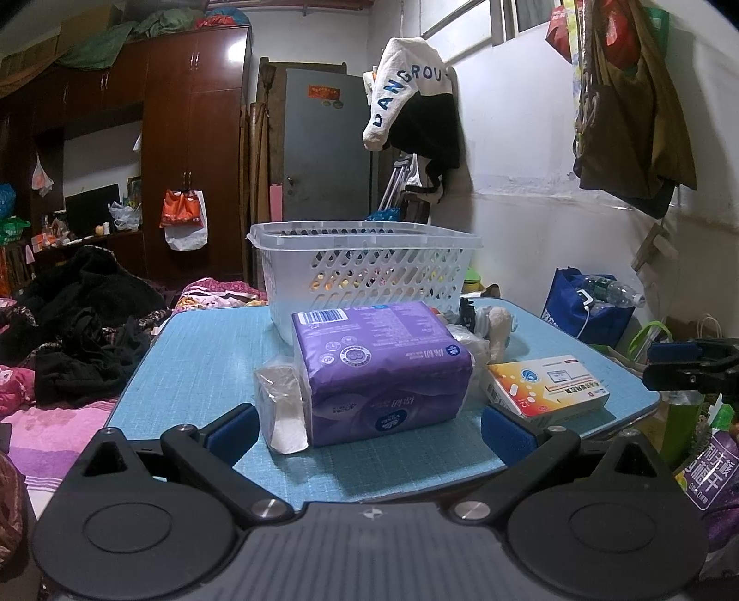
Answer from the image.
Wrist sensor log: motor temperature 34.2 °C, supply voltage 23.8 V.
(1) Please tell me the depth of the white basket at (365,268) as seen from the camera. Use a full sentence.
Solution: The depth of the white basket at (365,268) is 36.8cm.
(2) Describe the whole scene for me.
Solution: A blue-topped table stands in a cluttered room, holding a plastic basket, a purple pack and a small box. Dark clothes lie on a bed to the left, and a tall brown wardrobe and a grey door are at the back. More clothes and bags hang along the white wall on the right.
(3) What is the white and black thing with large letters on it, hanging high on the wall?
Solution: A piece of clothing
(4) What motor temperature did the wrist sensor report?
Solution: 34.2 °C
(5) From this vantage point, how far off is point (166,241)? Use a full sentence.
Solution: The depth of point (166,241) is 205.5cm.
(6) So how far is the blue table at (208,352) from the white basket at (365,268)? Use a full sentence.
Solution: As the crow flies, the blue table at (208,352) to the white basket at (365,268) is 19.9cm.
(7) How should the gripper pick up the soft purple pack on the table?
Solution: Grip it gently across its sides so the soft wrapper isn't crushed or torn.
